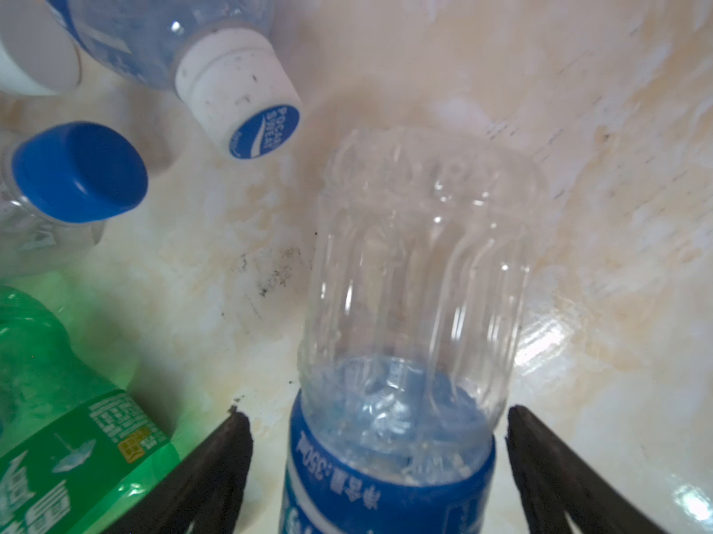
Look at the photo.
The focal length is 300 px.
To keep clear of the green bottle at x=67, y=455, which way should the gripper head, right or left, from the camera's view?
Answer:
right
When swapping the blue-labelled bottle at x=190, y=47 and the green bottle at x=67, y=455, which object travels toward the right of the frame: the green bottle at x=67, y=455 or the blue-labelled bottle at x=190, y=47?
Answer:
the green bottle
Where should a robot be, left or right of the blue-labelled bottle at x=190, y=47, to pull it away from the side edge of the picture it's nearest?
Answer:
right
